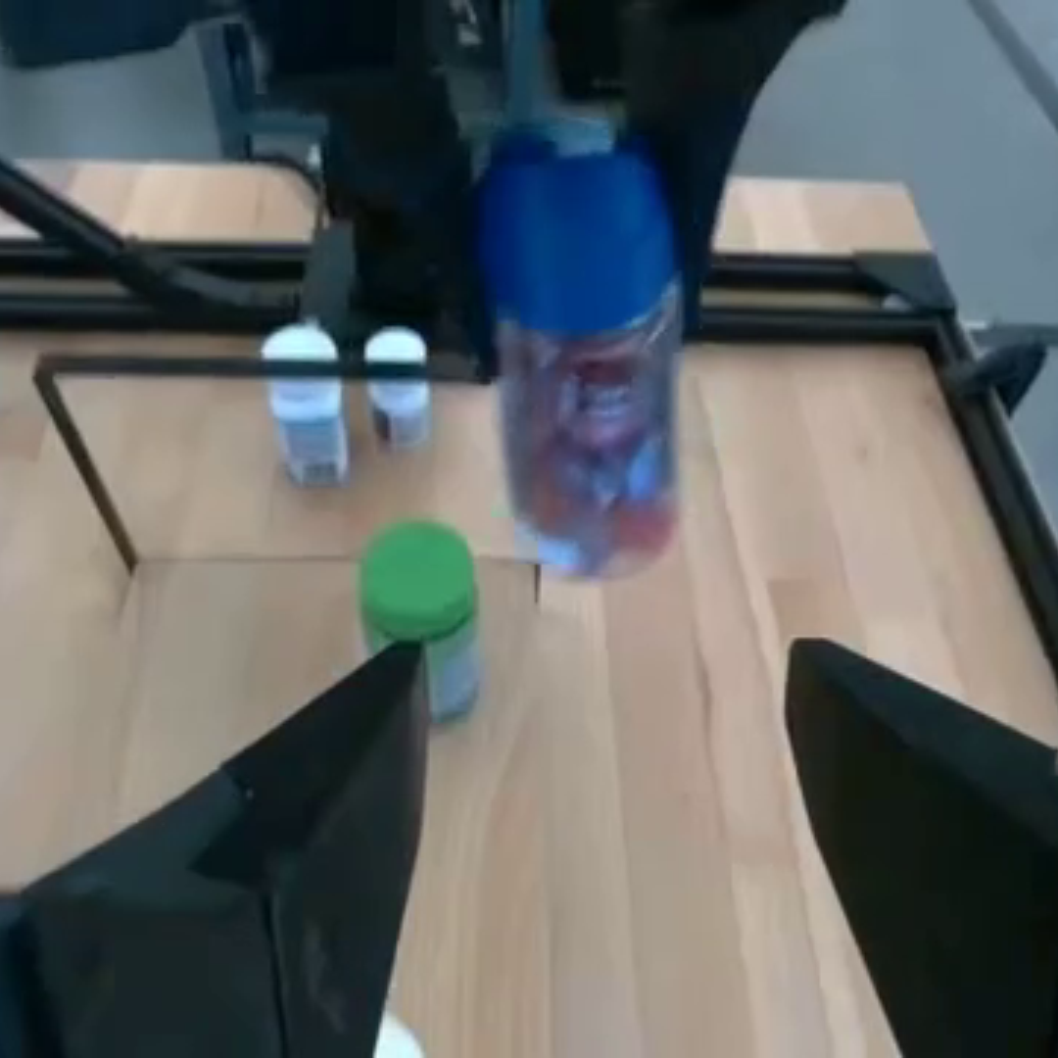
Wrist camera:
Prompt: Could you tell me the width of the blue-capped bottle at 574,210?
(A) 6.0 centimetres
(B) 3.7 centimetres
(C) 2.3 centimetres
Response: B

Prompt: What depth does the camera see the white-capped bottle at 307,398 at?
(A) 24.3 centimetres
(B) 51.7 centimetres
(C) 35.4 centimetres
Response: B

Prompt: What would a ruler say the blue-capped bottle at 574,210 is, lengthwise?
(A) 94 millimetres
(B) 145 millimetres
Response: A

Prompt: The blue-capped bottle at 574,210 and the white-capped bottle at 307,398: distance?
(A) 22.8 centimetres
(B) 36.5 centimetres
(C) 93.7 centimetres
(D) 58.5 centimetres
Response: B

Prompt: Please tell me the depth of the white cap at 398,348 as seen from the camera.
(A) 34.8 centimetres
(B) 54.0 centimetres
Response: B

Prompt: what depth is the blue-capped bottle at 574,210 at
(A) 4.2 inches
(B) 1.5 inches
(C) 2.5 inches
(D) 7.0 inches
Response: D

